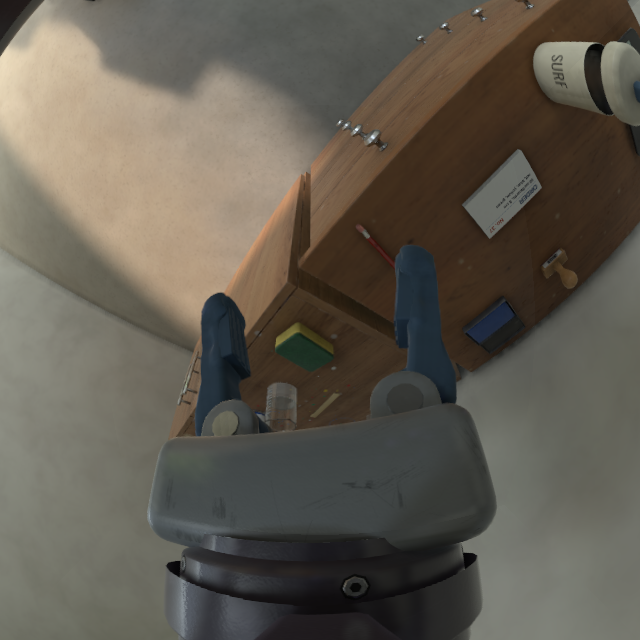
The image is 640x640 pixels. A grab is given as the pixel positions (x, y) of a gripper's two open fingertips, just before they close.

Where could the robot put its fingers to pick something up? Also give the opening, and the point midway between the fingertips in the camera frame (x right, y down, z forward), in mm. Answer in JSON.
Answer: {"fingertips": [[554, 278], [574, 269]], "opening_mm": 56, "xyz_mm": [438, -82, 346]}

